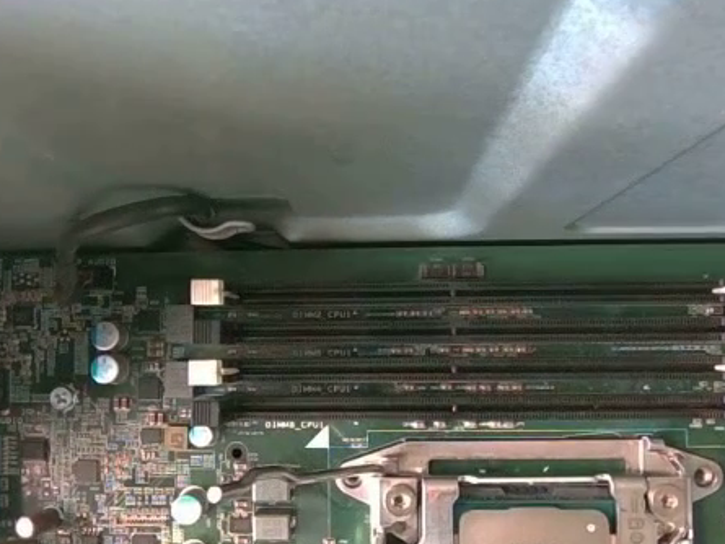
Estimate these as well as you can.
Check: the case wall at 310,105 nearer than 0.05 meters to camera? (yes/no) no
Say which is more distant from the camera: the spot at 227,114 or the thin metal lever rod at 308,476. thin metal lever rod at 308,476
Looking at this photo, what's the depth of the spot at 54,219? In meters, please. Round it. 0.15
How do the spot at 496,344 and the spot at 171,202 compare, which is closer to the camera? spot at 171,202
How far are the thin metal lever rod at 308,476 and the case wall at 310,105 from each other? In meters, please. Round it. 0.11
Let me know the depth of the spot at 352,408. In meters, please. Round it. 0.17
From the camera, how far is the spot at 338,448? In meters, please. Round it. 0.17
